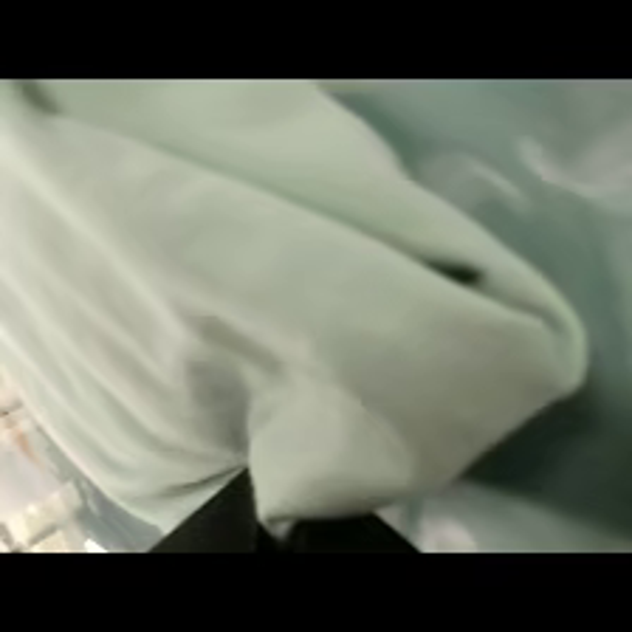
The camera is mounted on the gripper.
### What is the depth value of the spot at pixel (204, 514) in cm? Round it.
Somewhere near 15 cm.

